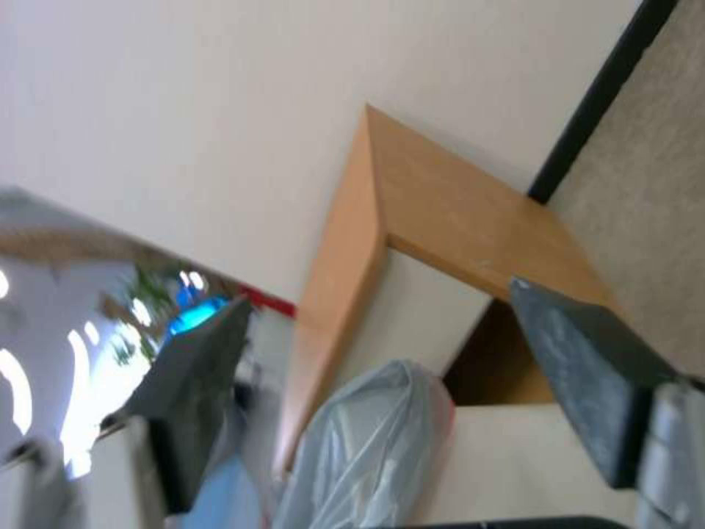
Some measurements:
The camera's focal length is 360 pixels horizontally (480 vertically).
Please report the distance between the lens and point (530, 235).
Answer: around 597 mm
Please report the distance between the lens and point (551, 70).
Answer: around 665 mm
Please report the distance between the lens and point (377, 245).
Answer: around 384 mm
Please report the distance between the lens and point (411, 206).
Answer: around 459 mm
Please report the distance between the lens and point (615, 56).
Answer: around 654 mm
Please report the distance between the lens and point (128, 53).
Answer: around 628 mm
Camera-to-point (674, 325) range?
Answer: around 505 mm
